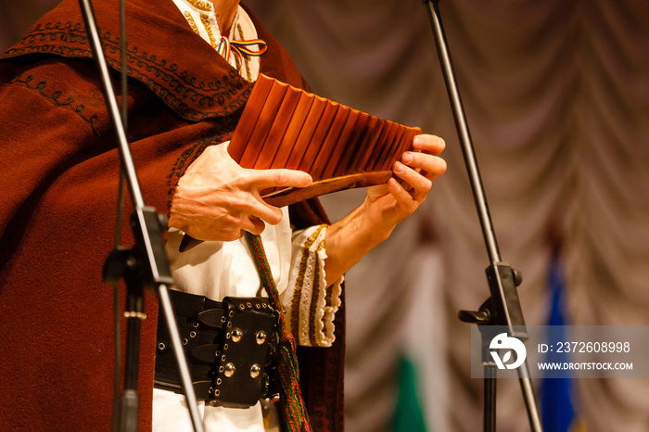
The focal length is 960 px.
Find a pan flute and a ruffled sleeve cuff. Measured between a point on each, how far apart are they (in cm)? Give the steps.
Pan flute: at (314, 141), depth: about 116.3 cm
Ruffled sleeve cuff: at (311, 290), depth: about 135.4 cm
Offset across the image: about 19.6 cm
Depth offset = 135.4 - 116.3 = 19.1 cm
Straight-line distance = sqrt(offset across the image^2 + depth offset^2) = sqrt(19.6^2 + 19.1^2) = 27.4 cm
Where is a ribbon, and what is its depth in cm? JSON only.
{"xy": [240, 48], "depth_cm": 137.1}
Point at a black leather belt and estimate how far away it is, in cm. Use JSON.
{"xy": [221, 349], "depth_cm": 116.6}
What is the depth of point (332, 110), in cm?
116.3
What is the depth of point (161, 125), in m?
1.198
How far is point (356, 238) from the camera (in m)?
1.365
